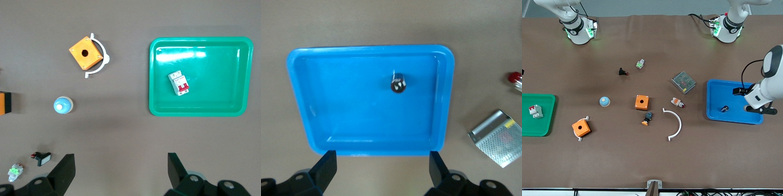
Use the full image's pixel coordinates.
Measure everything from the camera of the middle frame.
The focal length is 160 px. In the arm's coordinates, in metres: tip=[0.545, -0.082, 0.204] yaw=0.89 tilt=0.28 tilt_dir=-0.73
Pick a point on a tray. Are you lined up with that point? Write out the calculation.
Tray: at (371, 49)
Where the gripper would land: (389, 93)
Gap right in the picture ≈ -0.031 m
Gap up in the picture ≈ 0.100 m
Picture right, in the arm's axes = (cos(yaw), sin(yaw)) = (cos(0.89), sin(0.89)) = (0.629, 0.777)
Picture up, in the arm's axes = (-sin(yaw), cos(yaw)) = (-0.777, 0.629)
Move = gap right × picture right + gap up × picture up = -0.031 × (0.629, 0.777) + 0.100 × (-0.777, 0.629) = (-0.097, 0.039) m
Target = tip + move = (0.545, -0.082) + (-0.097, 0.039) = (0.448, -0.043) m
Length of the move = √((-0.097)² + 0.039²) = 0.105 m
Lined up (within 0.02 m)? 0.105 ≥ 0.02, so no
